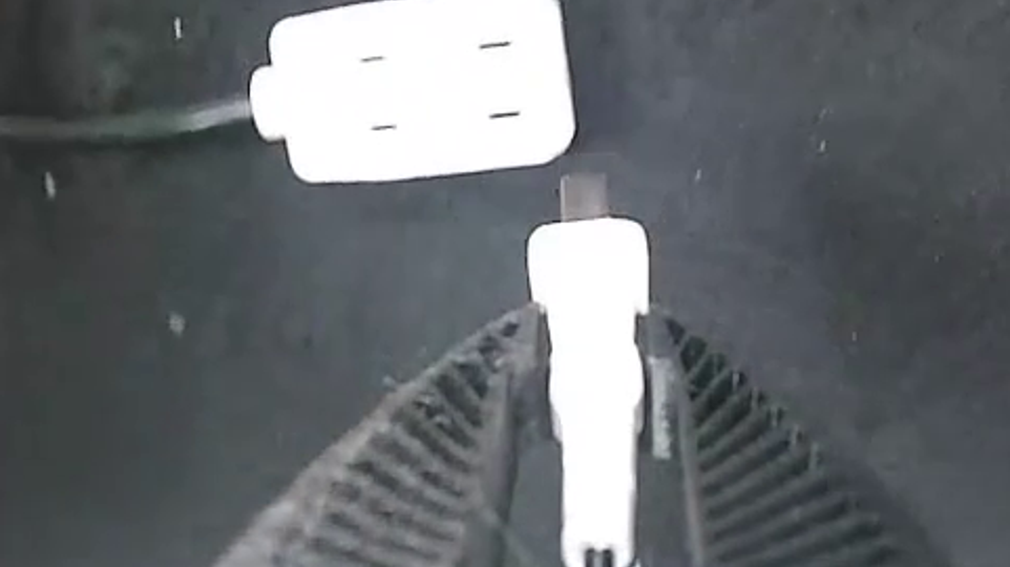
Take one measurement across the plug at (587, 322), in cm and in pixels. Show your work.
Physical span ≈ 4.8 cm
Edges: (587, 185), (587, 555)
Span in the image = 555 - 185 = 370 px
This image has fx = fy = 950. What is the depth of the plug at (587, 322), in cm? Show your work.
Distance from the camera = focal length × physical span / span in the image = 950 × 4.8 / 370 = 12.3 cm
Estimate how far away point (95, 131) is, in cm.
18.4
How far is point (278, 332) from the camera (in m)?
0.191
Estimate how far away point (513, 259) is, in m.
0.188
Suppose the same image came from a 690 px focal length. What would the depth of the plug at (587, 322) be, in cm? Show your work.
Distance from the camera = focal length × physical span / span in the image = 690 × 4.8 / 370 = 9.0 cm
